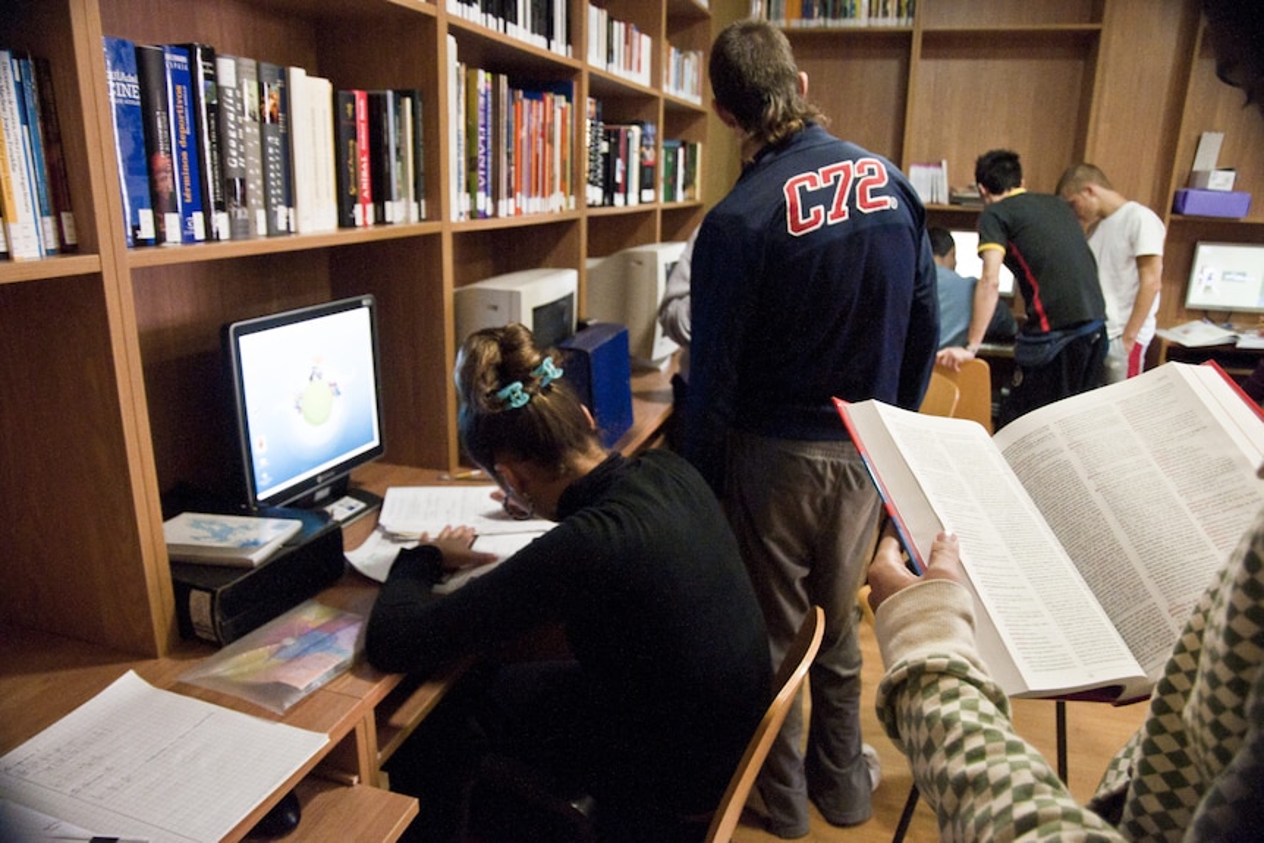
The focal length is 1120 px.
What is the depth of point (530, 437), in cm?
184.3
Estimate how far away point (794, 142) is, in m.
2.307
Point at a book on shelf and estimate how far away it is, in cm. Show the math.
Pixel: (129, 140)
Endpoints: (118, 38), (142, 245)
Size in the image = √((142 − 118)² + (245 − 38)²) = 208 px
True size ≈ 29.7 cm
Distance = focal length × true size ÷ size in the image = 1120 × 29.7 ÷ 208 = 159.9 cm
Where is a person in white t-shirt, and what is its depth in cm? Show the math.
Pixel: (1119, 263)
Endpoints: (1099, 167), (1140, 373)
Size in the image = √((1140 − 1099)² + (373 − 167)²) = 210 px
True size ≈ 78.1 cm
Distance = focal length × true size ÷ size in the image = 1120 × 78.1 ÷ 210 = 416.5 cm
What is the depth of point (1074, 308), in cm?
385.3
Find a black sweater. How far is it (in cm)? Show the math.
Pixel: (616, 619)
Endpoints: (399, 560), (769, 669)
Size in the image = √((769 − 399)² + (669 − 560)²) = 386 px
True size ≈ 60.3 cm
Distance = focal length × true size ÷ size in the image = 1120 × 60.3 ÷ 386 = 175.0 cm
